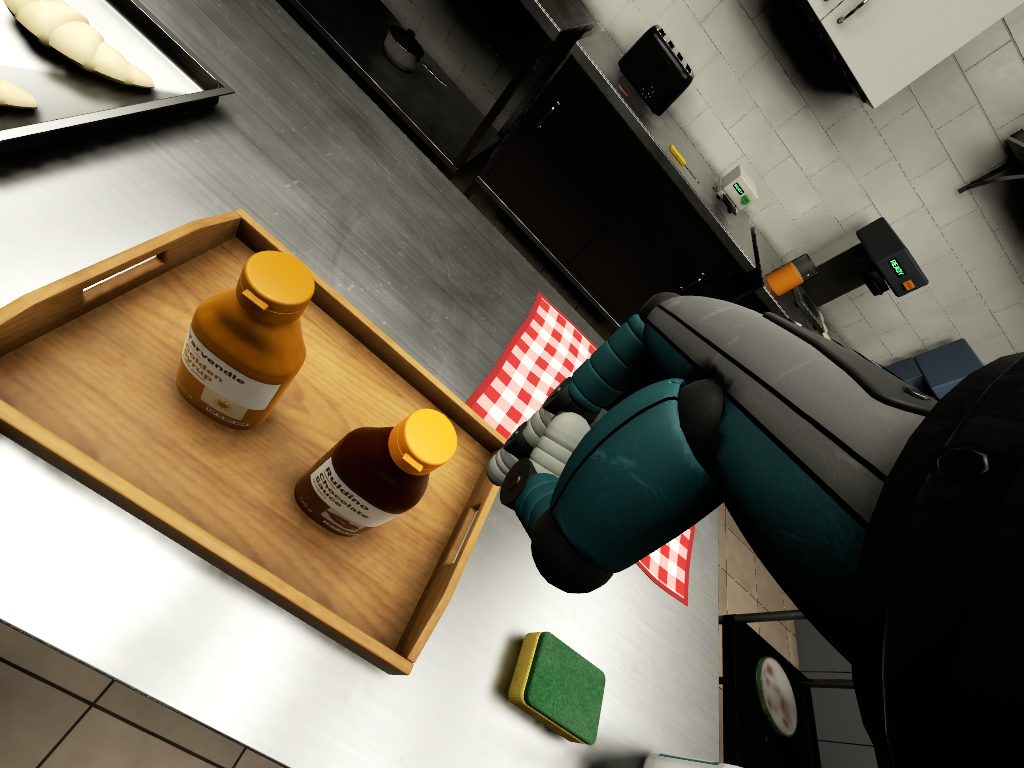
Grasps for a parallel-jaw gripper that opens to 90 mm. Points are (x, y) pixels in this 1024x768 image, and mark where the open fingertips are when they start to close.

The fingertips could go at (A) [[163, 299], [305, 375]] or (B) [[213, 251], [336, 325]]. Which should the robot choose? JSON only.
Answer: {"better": "B", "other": "slips"}

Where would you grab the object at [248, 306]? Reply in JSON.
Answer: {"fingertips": [[220, 267], [308, 345]]}

